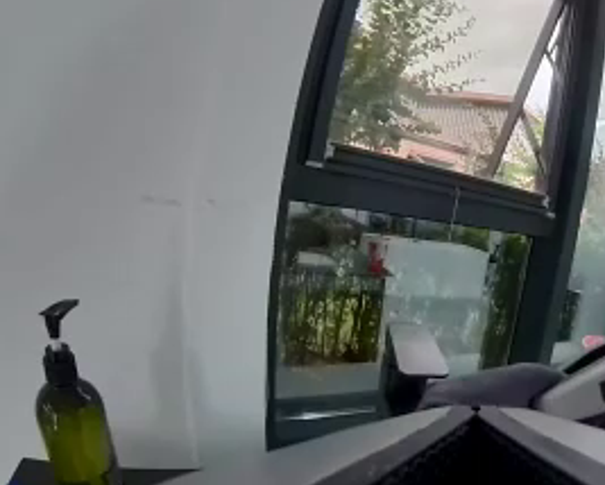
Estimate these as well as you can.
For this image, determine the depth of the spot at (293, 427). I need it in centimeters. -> roughly 84.0 cm
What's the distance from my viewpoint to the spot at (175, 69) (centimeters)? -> roughly 38.9 cm
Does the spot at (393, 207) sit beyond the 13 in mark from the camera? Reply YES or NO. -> YES
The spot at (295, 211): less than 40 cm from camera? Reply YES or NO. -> NO
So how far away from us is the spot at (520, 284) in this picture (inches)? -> roughly 36.3 in
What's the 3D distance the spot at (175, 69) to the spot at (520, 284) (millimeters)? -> roughly 1029 mm
